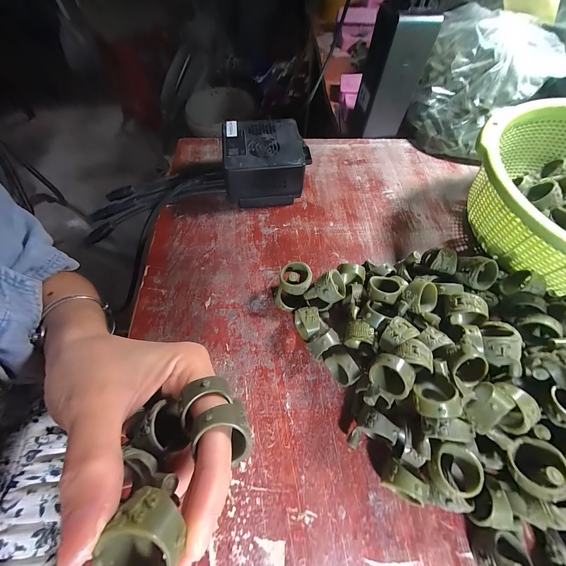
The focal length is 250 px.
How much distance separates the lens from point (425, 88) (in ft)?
0.962

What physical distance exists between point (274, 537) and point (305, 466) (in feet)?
0.134

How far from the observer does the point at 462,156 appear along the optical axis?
11.99 inches

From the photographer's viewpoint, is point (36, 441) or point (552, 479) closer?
point (552, 479)

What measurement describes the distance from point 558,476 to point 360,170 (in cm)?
29.5

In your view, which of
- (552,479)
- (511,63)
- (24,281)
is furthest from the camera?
(511,63)

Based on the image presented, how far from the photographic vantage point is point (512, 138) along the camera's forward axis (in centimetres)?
24.6

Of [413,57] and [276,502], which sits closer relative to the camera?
[276,502]

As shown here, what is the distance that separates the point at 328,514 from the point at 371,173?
319 millimetres

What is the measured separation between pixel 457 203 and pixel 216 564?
0.370 meters

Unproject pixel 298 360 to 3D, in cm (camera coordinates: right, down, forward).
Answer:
(1.3, 6.2, 20.0)

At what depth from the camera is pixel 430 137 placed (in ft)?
1.004

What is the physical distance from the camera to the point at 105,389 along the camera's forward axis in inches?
4.28

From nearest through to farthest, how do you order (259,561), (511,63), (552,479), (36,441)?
(552,479)
(259,561)
(36,441)
(511,63)

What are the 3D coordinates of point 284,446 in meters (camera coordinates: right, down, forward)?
(0.001, 0.113, 0.174)

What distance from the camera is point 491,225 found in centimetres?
21.0

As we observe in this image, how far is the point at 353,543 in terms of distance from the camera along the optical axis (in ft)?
0.499

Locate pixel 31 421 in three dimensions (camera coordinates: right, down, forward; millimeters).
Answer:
(-228, 126, 228)

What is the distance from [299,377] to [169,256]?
0.537 ft

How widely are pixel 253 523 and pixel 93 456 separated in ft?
0.400

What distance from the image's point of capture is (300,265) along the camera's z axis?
0.209 metres

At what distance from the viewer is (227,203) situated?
0.276m

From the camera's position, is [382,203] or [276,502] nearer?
[276,502]
